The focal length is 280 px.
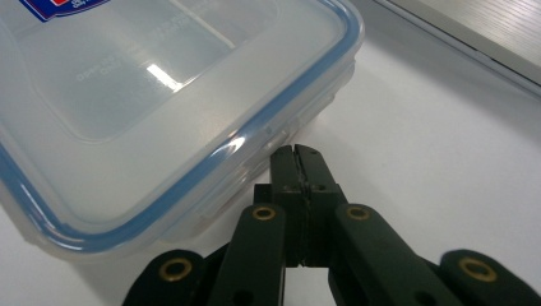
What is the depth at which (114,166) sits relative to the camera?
13.1 centimetres

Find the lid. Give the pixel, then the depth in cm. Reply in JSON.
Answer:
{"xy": [193, 96], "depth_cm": 16.6}

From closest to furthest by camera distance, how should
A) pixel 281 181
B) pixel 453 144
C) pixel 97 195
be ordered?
1. pixel 281 181
2. pixel 97 195
3. pixel 453 144

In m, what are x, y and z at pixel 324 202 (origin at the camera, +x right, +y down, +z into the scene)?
(0.016, 0.014, 0.079)

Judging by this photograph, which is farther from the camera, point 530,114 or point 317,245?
point 530,114

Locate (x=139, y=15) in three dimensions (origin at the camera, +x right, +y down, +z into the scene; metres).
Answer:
(-0.089, -0.093, 0.187)

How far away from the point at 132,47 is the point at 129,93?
1.40 inches

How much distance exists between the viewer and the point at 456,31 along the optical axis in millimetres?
185

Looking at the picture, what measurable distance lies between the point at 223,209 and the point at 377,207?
0.080 metres

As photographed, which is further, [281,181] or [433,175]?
[433,175]

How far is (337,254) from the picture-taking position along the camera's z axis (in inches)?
2.78

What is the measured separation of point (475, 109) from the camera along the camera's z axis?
6.90 inches

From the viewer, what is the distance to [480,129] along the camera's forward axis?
0.169m

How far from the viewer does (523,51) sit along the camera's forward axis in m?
0.172

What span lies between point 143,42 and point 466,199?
0.706 feet

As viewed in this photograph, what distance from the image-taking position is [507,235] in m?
0.144

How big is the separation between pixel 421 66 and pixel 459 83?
2.7cm

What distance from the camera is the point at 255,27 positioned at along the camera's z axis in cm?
19.1
